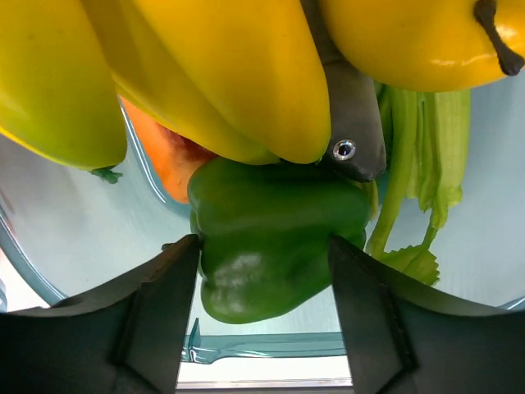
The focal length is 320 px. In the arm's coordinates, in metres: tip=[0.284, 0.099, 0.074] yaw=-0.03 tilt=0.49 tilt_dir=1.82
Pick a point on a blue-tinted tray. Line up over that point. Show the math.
Blue-tinted tray: at (75, 230)
Where the gripper would land: (261, 242)
Gap right in the picture ≈ -0.158 m
Gap up in the picture ≈ -0.039 m (measured in the arm's xy plane; from this camera angle, the point appears above the landing spot)
Picture right, in the arm's axes = (cos(yaw), sin(yaw)) = (cos(-0.03), sin(-0.03)) = (1.000, -0.030)
Picture up, in the arm's axes = (-sin(yaw), cos(yaw)) = (0.030, 1.000)
Move = gap right × picture right + gap up × picture up = -0.158 × (1.000, -0.030) + (-0.039) × (0.030, 1.000) = (-0.159, -0.034) m
Target = tip + move = (0.284, 0.099) + (-0.159, -0.034) = (0.125, 0.065) m
Length of the move = √((-0.159)² + (-0.034)²) = 0.163 m
Lined up before moving (within 0.02 m)? 0.163 ≥ 0.02, so no
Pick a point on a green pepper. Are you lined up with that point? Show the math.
Green pepper: at (265, 221)
Where the gripper would land: (261, 242)
Gap right in the picture ≈ 0.002 m
Gap up in the picture ≈ 0.017 m
Picture right, in the arm's axes = (cos(yaw), sin(yaw)) = (cos(-0.03), sin(-0.03)) = (1.000, -0.030)
Picture up, in the arm's axes = (-sin(yaw), cos(yaw)) = (0.030, 1.000)
Move = gap right × picture right + gap up × picture up = 0.002 × (1.000, -0.030) + 0.017 × (0.030, 1.000) = (0.003, 0.017) m
Target = tip + move = (0.284, 0.099) + (0.003, 0.017) = (0.287, 0.116) m
Length of the move = √(0.003² + 0.017²) = 0.017 m
Lined up (within 0.02 m)? 0.017 < 0.02, so yes
